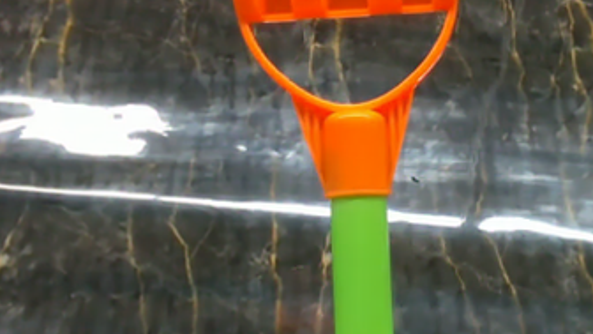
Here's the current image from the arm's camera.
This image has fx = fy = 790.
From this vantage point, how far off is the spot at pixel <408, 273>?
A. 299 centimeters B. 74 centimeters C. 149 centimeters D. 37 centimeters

D

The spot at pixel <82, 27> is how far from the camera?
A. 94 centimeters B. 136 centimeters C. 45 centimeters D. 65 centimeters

C

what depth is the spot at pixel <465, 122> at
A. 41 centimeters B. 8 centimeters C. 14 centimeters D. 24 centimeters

A

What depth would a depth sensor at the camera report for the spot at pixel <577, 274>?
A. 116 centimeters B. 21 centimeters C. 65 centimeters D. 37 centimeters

D

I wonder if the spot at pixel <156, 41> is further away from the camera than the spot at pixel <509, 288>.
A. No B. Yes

B

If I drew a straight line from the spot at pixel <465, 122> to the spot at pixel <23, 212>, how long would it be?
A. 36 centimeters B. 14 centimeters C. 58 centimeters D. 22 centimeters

D

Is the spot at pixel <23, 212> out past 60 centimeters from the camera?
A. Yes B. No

B

